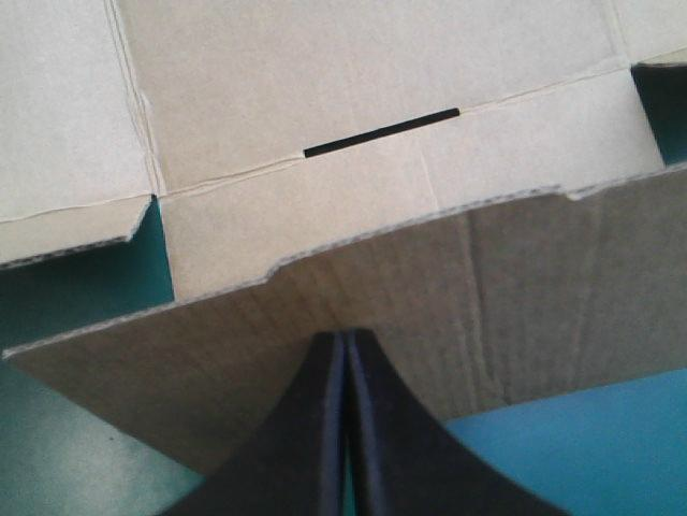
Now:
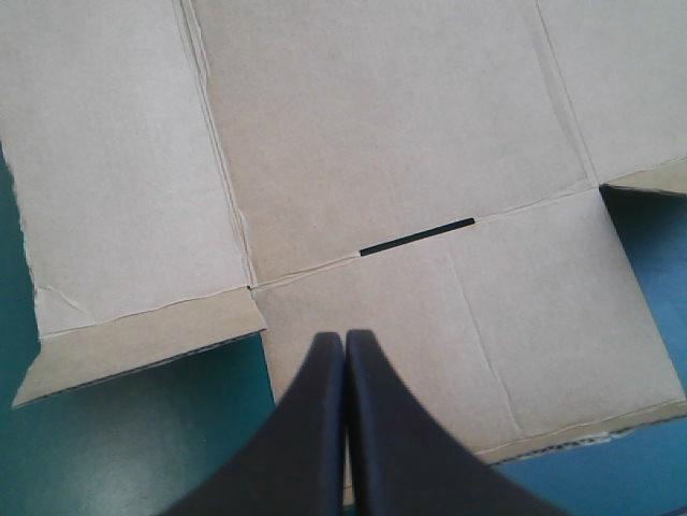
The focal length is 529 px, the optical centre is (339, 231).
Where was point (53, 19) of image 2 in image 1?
out of view
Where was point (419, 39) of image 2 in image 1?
out of view
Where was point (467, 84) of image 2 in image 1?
out of view
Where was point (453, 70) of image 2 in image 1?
out of view
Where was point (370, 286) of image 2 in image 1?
[316, 197]
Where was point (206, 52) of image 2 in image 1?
out of view
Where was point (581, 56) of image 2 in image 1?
out of view
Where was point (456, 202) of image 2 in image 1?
[437, 86]
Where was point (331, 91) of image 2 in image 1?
out of view
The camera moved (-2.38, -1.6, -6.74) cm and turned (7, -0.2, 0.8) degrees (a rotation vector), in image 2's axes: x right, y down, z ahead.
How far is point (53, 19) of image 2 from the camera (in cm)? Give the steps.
Match in image 1: out of view, so can't triangulate
Depth by eye ≈ 31.2 cm
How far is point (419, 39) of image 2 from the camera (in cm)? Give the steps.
Match in image 1: out of view, so can't triangulate
Depth by eye ≈ 30.9 cm
